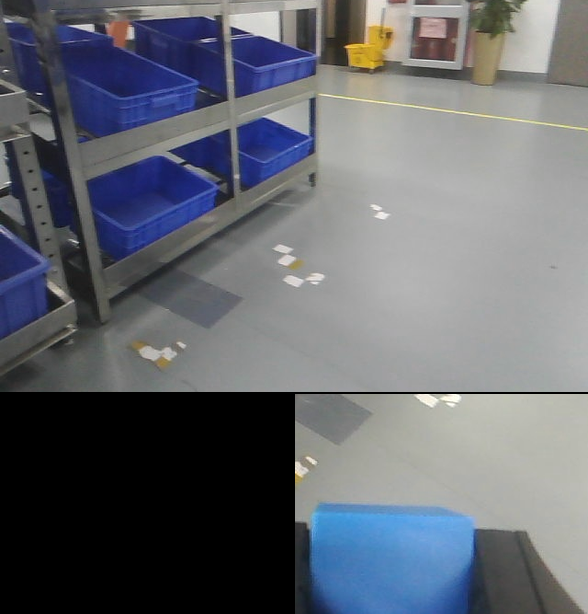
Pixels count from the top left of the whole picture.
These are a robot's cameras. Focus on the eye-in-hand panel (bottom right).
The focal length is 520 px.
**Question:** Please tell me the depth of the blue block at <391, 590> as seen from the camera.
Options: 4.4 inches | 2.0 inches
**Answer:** 4.4 inches

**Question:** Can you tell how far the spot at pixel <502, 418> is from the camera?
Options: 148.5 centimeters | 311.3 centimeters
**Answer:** 148.5 centimeters

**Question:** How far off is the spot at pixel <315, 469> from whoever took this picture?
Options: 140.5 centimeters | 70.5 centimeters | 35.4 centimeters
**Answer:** 140.5 centimeters

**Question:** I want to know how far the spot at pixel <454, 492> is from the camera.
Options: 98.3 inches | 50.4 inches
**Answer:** 50.4 inches

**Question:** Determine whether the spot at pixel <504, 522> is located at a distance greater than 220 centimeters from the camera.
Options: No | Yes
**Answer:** No

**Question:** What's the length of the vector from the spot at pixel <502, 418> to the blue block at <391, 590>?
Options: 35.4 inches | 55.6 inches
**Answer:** 55.6 inches

